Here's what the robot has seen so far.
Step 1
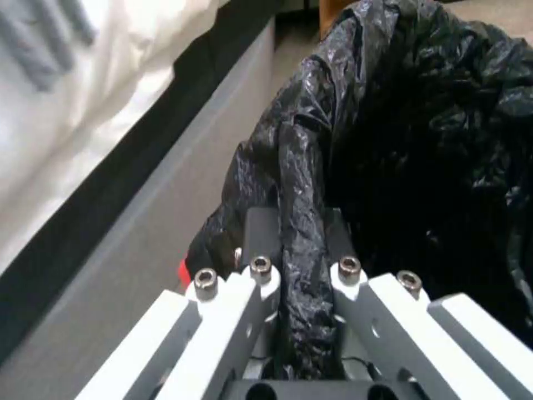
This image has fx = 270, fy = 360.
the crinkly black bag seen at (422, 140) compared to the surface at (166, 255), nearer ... crinkly black bag seen at (422, 140)
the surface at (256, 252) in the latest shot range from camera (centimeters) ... 10.3
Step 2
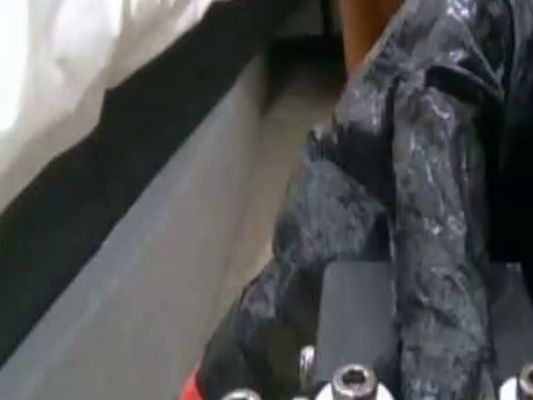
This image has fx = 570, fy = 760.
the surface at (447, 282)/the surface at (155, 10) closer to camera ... surface at (447, 282)
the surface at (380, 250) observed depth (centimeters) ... 12.2
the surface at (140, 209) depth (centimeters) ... 69.1
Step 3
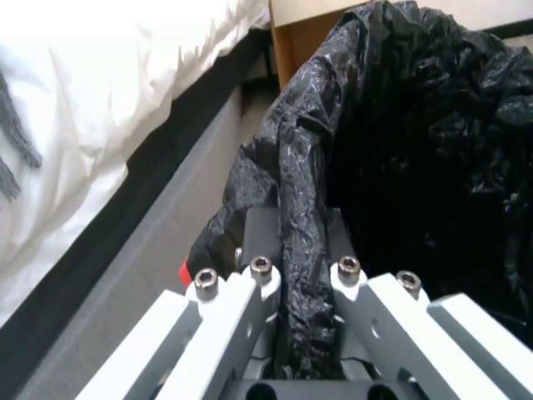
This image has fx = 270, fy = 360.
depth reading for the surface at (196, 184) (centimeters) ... 63.6
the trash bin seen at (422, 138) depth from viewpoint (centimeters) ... 17.3
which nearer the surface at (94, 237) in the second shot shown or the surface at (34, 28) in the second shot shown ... surface at (34, 28) in the second shot shown
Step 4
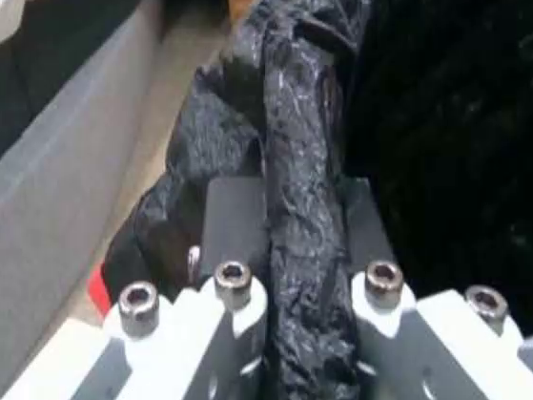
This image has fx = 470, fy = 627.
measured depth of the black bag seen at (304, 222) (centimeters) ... 10.0
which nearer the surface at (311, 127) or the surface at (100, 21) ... surface at (311, 127)
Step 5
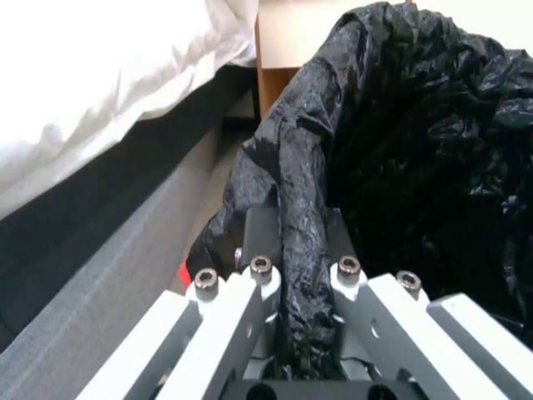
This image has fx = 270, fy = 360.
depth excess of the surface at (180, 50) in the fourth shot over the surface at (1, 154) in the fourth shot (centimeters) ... 67.2
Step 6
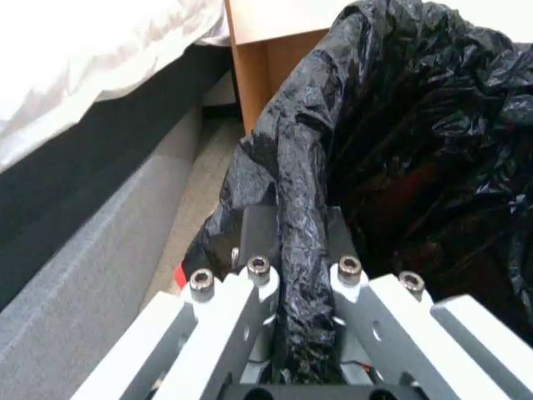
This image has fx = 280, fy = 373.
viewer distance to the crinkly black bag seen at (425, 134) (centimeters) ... 18.3
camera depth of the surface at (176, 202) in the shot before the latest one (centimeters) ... 62.4
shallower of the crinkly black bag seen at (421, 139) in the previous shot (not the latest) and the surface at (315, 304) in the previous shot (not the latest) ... surface at (315, 304) in the previous shot (not the latest)
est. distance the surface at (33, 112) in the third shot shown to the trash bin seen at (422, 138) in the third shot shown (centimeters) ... 38.0
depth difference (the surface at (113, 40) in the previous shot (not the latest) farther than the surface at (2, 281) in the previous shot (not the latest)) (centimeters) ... 5.3
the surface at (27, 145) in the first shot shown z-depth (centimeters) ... 22.8
